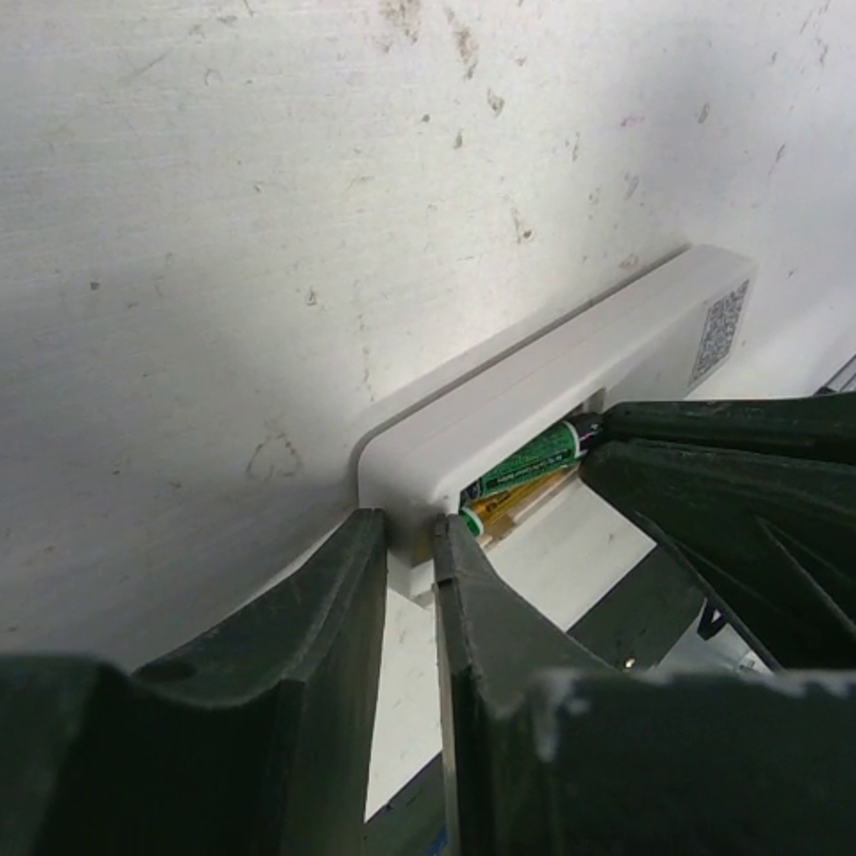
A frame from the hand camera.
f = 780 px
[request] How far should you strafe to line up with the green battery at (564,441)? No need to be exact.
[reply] Right 0.03m.
